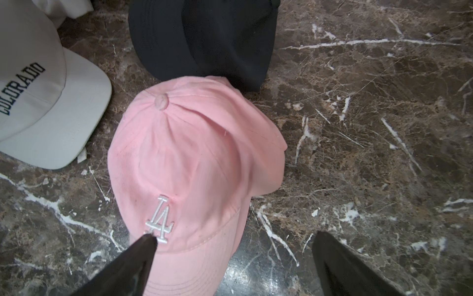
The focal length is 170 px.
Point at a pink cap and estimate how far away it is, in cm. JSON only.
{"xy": [196, 152], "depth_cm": 15.9}
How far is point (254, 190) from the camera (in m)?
0.181
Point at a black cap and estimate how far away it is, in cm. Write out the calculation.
Location: (175, 38)
Edge pixels: (133, 45), (273, 45)
Apparent span = 273 - 133 = 140 px
Actual span ≈ 20.5 cm
Distance = focal length × actual span / apparent span = 170 × 20.5 / 140 = 24.9 cm
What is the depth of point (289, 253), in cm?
22.5
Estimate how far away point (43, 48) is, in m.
0.238
